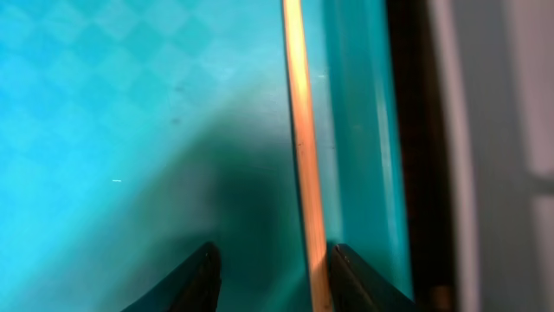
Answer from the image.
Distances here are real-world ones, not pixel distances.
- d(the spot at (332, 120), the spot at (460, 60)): 0.053 m.
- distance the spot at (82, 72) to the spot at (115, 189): 0.043 m.
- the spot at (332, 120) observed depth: 0.097 m.
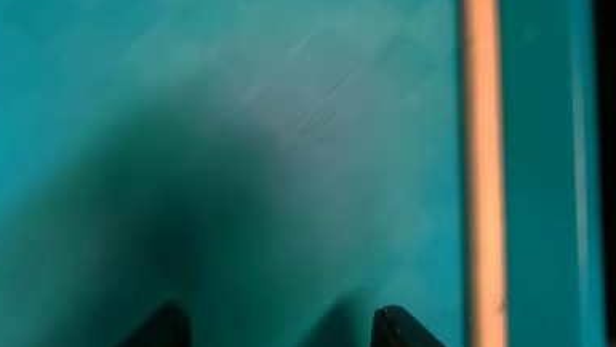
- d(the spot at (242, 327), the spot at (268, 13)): 0.069 m.
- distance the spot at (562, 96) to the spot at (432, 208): 0.036 m.
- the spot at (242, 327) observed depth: 0.111 m.
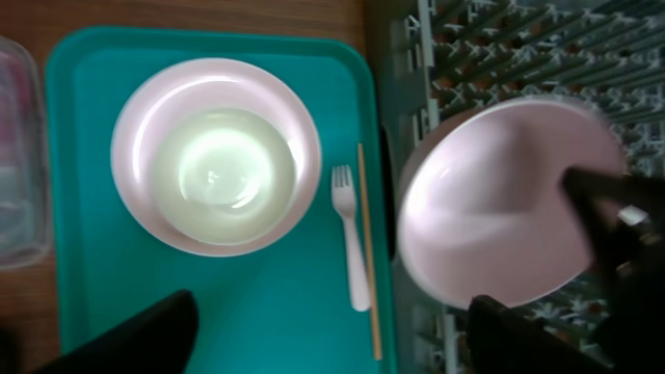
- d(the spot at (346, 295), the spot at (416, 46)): 0.259 m.
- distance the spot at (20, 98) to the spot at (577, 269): 0.420 m.
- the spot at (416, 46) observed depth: 0.298 m.
